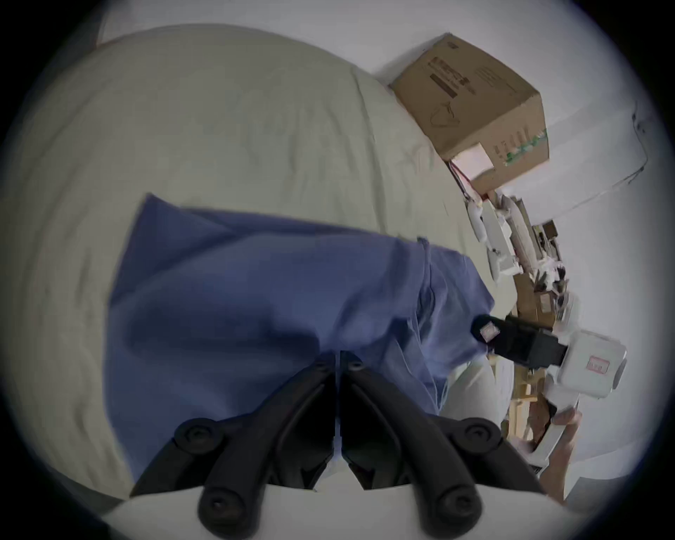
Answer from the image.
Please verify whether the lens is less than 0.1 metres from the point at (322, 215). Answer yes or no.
No
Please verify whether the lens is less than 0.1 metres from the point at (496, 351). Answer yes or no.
No
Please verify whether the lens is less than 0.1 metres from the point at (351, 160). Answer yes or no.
No
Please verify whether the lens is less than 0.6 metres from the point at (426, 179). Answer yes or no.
Yes
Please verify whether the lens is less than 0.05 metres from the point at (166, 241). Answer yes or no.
No
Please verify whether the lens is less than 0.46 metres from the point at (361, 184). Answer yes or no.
Yes
